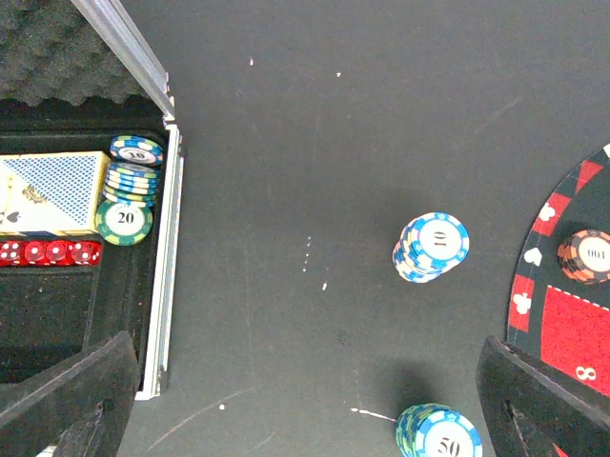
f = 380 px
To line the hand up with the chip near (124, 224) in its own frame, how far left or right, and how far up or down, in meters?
You'd move 0.142 m left and 0.046 m down.
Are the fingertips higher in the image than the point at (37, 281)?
No.
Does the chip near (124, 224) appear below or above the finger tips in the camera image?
The chip near (124, 224) appears above the finger tips in the camera image.
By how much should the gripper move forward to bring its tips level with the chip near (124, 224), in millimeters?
Around 184 mm forward.
